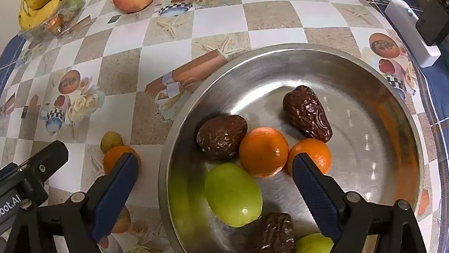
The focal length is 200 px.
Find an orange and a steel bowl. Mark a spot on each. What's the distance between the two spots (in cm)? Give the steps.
Orange: pixel (263, 150), depth ≈ 14.2 cm
Steel bowl: pixel (373, 145), depth ≈ 14.9 cm
Offset across the image ≈ 12.0 cm
Depth offset = 14.9 − 14.2 = 0.7 cm
Straight-line distance = √(offset across the image² + depth offset²) = √(12.0² + 0.7²) = 12.0 cm
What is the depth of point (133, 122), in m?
0.206
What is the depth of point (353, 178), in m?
0.143
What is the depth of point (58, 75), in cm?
26.6
